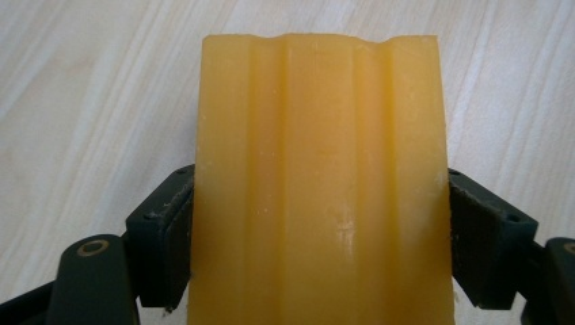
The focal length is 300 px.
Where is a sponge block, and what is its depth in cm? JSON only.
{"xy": [319, 183], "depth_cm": 7.2}
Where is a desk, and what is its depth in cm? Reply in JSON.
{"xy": [88, 87], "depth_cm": 12.9}
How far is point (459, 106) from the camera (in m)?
0.119
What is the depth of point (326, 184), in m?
0.072
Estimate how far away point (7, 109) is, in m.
0.129
